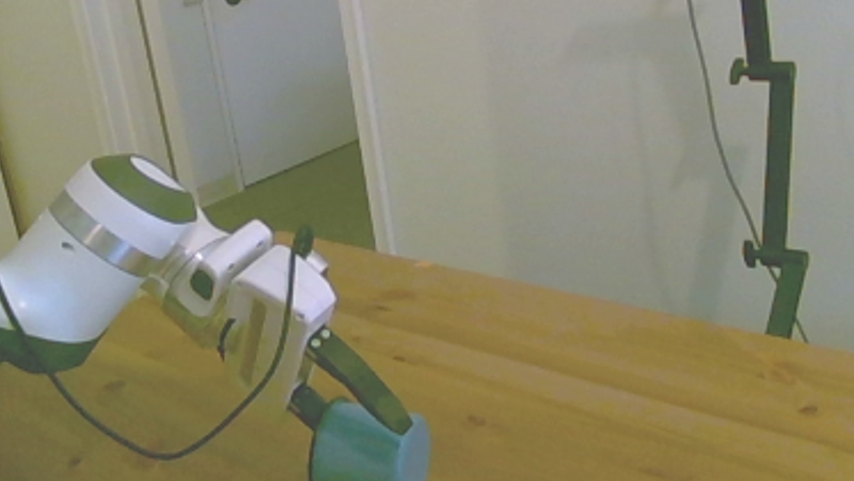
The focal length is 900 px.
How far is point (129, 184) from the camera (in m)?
0.68
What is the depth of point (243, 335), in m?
0.76
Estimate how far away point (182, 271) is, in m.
0.74
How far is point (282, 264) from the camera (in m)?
0.70
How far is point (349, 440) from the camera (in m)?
0.76
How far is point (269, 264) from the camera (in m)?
0.70
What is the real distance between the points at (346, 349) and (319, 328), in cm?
2.7
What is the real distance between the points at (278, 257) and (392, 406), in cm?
14.5
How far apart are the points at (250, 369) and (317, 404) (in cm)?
6.4
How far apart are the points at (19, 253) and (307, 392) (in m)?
0.27
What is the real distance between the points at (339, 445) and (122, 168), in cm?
29.3
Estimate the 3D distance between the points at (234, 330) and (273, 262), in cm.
8.8
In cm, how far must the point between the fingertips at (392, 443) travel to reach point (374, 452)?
4.2
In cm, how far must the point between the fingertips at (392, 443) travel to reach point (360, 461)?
4.4
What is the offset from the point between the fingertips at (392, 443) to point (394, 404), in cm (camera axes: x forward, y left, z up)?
-2.9, -0.2, 4.0
